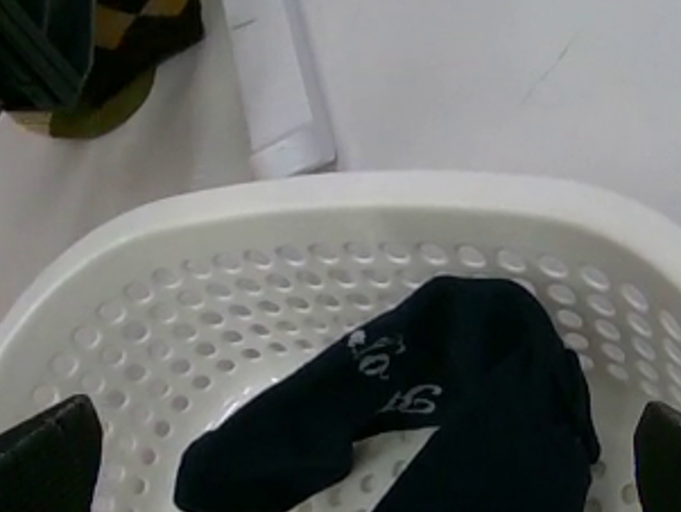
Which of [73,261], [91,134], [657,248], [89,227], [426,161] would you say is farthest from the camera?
[91,134]

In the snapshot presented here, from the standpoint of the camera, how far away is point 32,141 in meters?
0.483

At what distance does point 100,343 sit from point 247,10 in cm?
18.6

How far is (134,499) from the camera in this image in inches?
12.27

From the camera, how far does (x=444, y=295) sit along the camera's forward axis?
22.2cm

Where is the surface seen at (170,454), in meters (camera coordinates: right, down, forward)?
(-0.062, 0.072, 0.321)

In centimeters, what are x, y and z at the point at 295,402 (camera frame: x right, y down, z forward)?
(-1.2, 3.9, 23.4)

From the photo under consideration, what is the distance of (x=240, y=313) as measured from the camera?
0.294 meters

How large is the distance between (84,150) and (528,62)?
0.231m

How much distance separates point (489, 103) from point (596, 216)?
15.4 centimetres

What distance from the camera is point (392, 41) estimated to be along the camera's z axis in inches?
15.23

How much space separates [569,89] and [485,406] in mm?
161

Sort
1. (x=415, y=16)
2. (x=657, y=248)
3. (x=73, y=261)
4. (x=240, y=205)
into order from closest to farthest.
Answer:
1. (x=657, y=248)
2. (x=240, y=205)
3. (x=73, y=261)
4. (x=415, y=16)

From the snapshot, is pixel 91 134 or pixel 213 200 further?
pixel 91 134

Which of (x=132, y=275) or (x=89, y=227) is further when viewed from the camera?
(x=89, y=227)

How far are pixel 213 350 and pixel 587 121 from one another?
0.513ft

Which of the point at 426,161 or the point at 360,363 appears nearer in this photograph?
the point at 360,363

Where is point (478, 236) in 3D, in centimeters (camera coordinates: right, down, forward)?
(3.5, -0.5, 22.3)

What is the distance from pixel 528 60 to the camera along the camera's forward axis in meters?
0.346

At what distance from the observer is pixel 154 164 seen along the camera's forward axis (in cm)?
42.5

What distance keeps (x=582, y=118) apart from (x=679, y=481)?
0.706ft

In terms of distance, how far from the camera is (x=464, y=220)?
22.1cm

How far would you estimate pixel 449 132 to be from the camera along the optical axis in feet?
1.143
